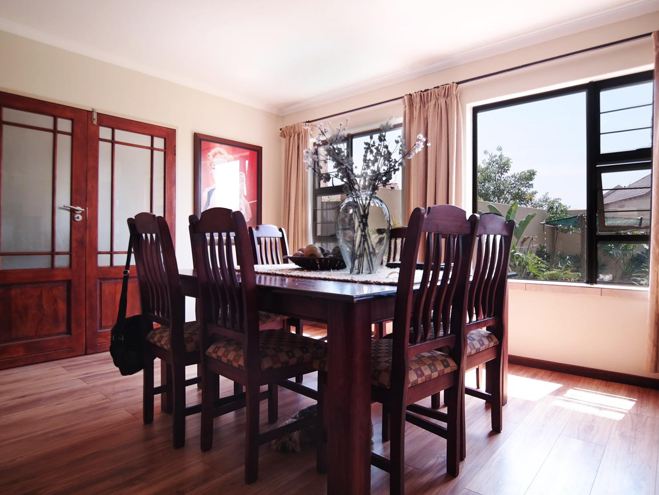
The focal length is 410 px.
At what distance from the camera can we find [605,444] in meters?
1.84

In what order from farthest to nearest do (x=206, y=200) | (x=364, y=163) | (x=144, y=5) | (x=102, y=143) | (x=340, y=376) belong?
(x=206, y=200) → (x=102, y=143) → (x=144, y=5) → (x=364, y=163) → (x=340, y=376)

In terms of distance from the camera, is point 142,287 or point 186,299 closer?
point 142,287

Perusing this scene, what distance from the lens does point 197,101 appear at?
4338mm

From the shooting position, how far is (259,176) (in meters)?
4.91

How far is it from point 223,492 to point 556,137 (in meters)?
3.30

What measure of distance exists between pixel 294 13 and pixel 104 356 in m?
3.10

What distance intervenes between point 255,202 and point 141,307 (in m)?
2.78

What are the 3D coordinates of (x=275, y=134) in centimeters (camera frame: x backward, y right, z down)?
(-513, -66, -140)

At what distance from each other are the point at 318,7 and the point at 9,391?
10.6 ft

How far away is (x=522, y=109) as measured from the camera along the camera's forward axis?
3.38 meters

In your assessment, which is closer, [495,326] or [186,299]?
[495,326]

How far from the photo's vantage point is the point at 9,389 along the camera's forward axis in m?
2.77

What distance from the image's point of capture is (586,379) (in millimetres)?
2779

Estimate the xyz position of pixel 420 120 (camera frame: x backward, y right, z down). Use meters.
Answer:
(-3.70, 0.84, -1.17)

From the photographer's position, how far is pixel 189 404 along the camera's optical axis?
2464 mm

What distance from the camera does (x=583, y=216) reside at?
3.02m

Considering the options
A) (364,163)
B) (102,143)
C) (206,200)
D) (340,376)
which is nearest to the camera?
(340,376)

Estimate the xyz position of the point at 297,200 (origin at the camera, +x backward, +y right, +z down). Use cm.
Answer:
(-484, -36, -55)

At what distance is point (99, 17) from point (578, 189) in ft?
12.4

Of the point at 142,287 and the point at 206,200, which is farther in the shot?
the point at 206,200

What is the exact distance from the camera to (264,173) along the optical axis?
16.3 feet

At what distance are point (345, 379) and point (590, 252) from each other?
2521 mm
